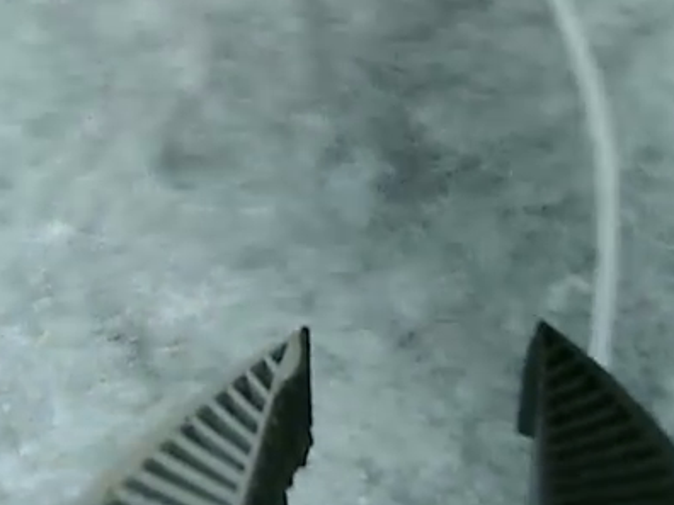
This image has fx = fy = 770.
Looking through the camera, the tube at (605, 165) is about 15 centimetres away.
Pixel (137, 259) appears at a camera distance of 18 centimetres.
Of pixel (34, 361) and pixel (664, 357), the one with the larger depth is pixel (34, 361).
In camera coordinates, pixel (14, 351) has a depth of 19 centimetres.
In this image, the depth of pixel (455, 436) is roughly 16 centimetres.
